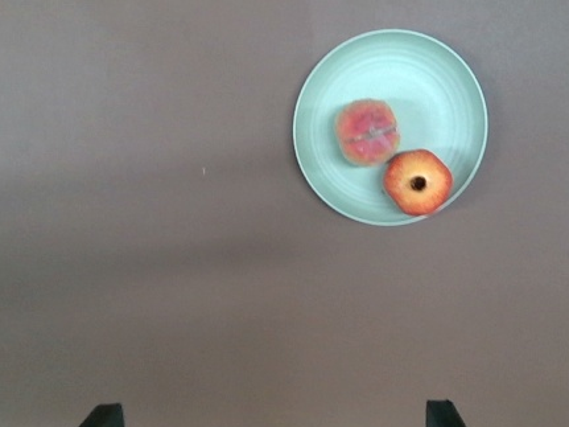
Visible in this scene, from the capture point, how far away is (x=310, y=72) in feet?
2.022

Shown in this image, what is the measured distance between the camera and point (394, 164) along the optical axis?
0.572 meters

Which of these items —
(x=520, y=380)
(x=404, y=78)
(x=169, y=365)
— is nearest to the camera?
(x=404, y=78)

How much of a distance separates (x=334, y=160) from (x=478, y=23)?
0.228 meters

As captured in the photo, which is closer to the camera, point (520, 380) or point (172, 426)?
point (520, 380)

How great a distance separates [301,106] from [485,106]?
0.706 ft

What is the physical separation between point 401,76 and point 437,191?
15.1cm

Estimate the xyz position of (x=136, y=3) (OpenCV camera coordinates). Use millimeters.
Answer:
(-177, -252, 626)

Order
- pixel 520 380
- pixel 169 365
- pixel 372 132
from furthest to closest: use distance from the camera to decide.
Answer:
pixel 169 365 > pixel 520 380 > pixel 372 132

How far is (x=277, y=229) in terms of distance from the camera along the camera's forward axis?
2.177ft

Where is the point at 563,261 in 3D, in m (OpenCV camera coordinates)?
(0.349, 0.059, 0.619)

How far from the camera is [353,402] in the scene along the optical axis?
2.294 ft

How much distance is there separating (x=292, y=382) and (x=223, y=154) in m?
0.327

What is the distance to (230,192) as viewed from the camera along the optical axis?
0.662 meters

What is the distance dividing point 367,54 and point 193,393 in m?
0.516

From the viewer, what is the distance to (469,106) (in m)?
0.594

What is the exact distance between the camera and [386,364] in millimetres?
681

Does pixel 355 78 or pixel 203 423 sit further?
pixel 203 423

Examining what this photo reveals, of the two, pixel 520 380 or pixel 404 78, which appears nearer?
pixel 404 78

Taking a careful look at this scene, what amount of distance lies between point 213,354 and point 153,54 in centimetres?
40.3

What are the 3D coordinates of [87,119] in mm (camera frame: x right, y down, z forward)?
(-251, -120, 667)

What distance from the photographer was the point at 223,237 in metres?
0.675

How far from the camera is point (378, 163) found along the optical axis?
1.918ft
